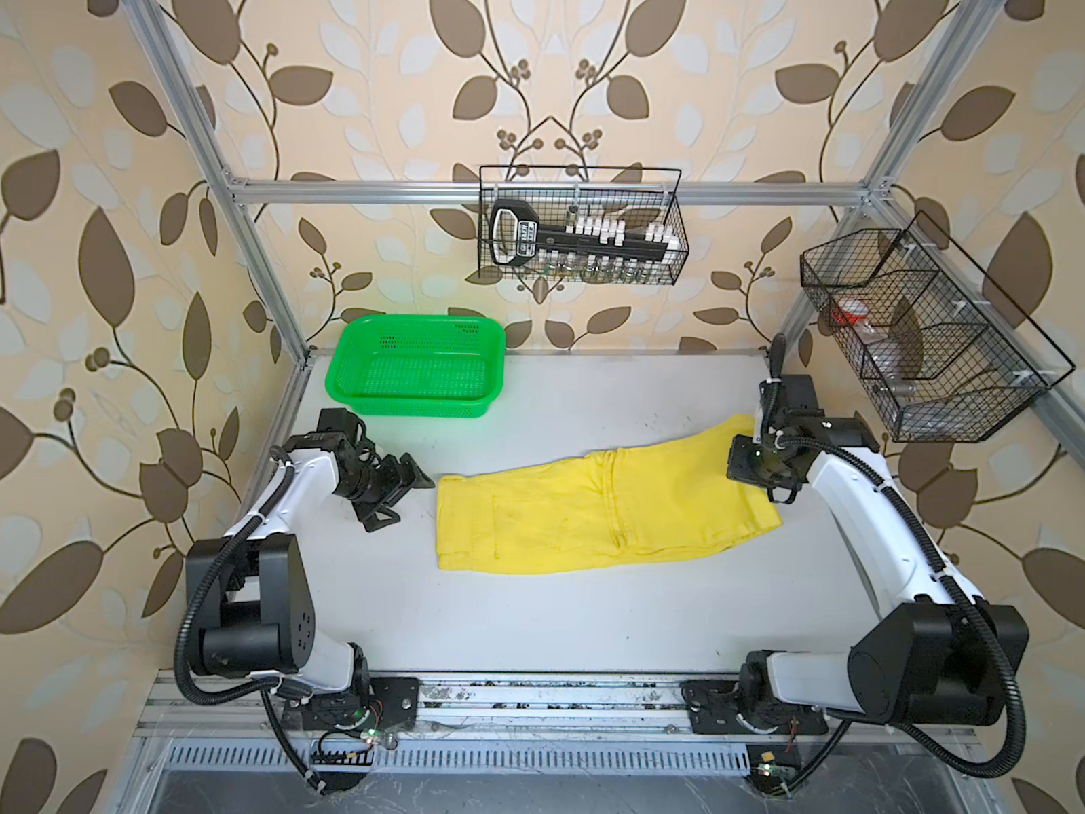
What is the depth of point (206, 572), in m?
0.42
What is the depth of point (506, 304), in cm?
115.9
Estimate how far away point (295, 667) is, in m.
0.45
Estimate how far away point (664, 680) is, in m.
0.79
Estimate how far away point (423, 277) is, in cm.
109.7
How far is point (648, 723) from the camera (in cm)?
74.4
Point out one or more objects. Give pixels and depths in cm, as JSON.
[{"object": "green plastic basket", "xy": [385, 364], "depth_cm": 120.5}]
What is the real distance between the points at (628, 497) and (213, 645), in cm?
72.9
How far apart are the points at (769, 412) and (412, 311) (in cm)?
79.6
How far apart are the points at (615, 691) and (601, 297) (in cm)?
78.4
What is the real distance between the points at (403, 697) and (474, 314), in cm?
78.7
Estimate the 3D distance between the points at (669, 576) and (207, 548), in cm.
75.3
